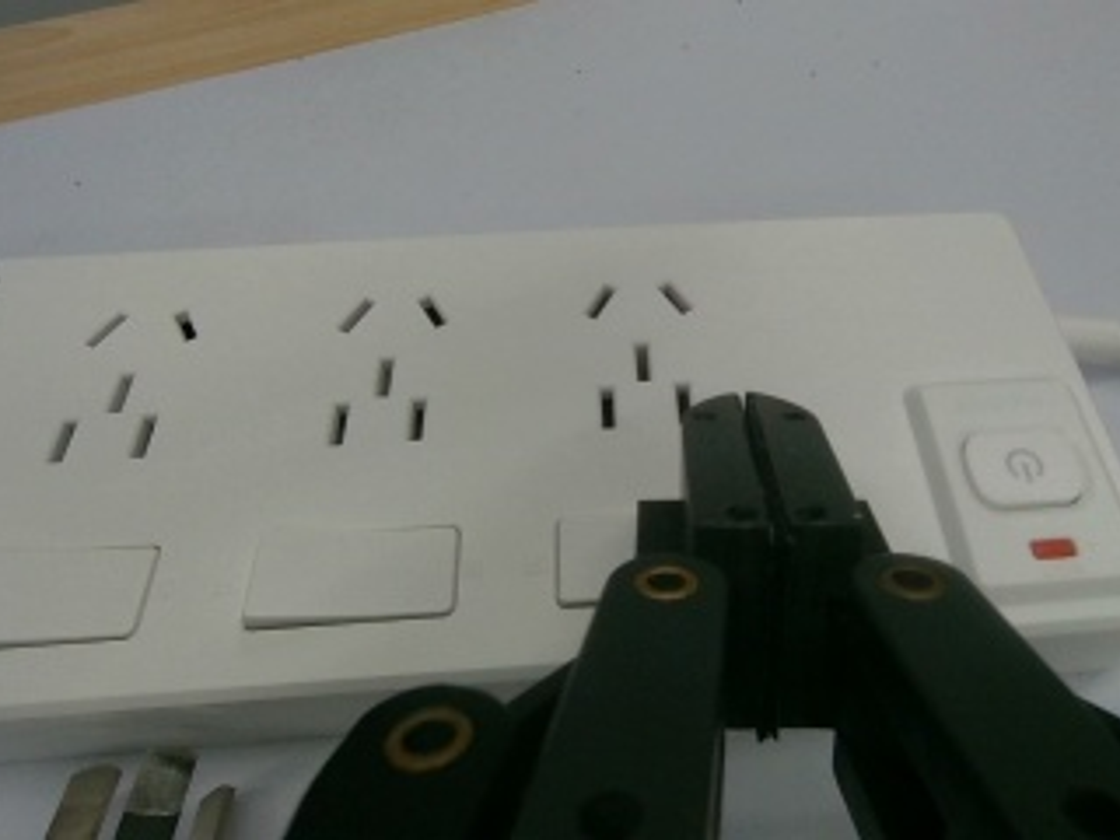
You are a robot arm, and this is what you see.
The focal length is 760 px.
- Suppose the little switch button at pixel column 1023, row 463 gets carried past the white power strip to its far side. Would it go right or left across the image?
[a] right
[b] left
- [b] left
- If the camera photo were rotated 360 degrees, which side of the white power strip would the little switch button at pixel column 1023, row 463 appear on: left or right?
[a] left
[b] right
- [b] right
